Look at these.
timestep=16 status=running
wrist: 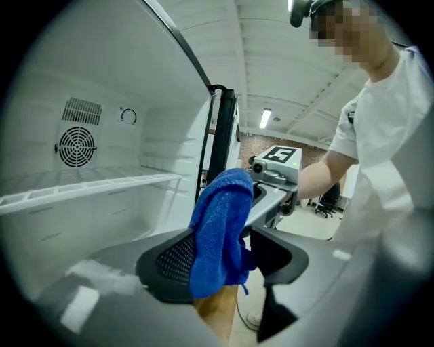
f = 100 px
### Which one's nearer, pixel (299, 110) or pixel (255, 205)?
Pixel (255, 205).

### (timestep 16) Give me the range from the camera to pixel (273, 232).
Approximately 3.4 inches.

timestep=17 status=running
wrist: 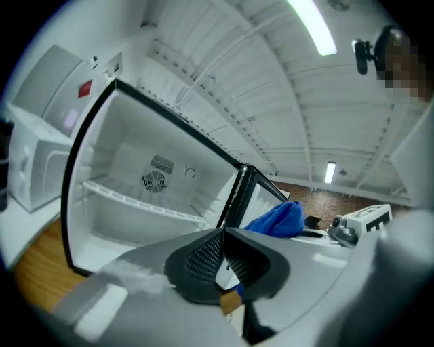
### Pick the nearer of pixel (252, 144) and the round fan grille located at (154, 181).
The round fan grille located at (154, 181).

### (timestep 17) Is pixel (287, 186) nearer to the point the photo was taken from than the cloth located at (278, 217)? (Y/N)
N.

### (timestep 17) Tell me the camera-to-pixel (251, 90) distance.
Approximately 57.9 inches.

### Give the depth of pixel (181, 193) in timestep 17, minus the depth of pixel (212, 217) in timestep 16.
14.0 inches.

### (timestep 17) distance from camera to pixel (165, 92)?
Approximately 85.2 inches.

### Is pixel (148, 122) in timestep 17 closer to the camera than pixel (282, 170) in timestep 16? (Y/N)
N.

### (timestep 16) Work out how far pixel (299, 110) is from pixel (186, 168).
Approximately 131.4 inches.

